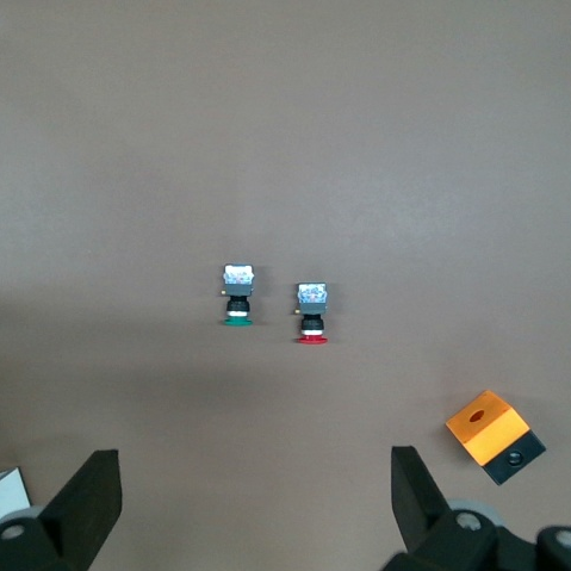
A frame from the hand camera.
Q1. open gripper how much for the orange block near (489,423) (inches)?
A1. Approximately 2.8 inches.

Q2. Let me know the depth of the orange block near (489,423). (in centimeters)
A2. The depth is 52.9 centimeters.

